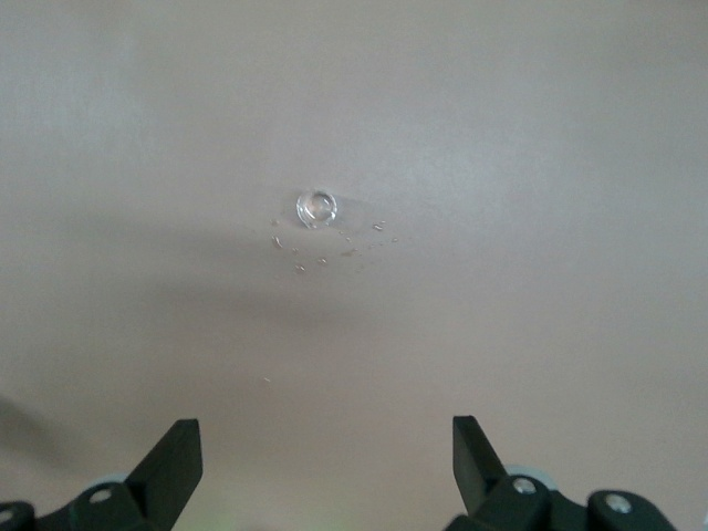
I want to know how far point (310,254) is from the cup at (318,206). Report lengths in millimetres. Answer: Around 71 mm.
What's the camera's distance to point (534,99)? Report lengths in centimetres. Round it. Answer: Around 59 cm.
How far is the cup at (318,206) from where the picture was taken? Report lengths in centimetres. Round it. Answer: Around 61 cm.
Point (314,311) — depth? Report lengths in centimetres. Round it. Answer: Around 63 cm.
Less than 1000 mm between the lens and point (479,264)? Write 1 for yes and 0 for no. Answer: 1
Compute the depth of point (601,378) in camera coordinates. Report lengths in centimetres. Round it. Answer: Around 65 cm.
